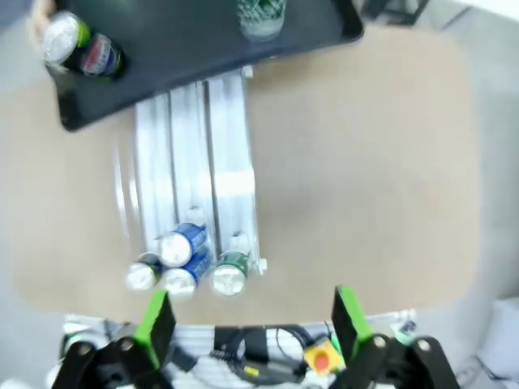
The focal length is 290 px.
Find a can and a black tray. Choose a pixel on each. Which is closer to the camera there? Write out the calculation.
Can: at (179, 245), depth ≈ 40.7 cm
Black tray: at (177, 42), depth ≈ 34.4 cm
Comparison: 34.4 < 40.7
Answer: black tray
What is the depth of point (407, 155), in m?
0.513
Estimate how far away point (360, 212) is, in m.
0.529
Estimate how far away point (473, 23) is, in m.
1.267
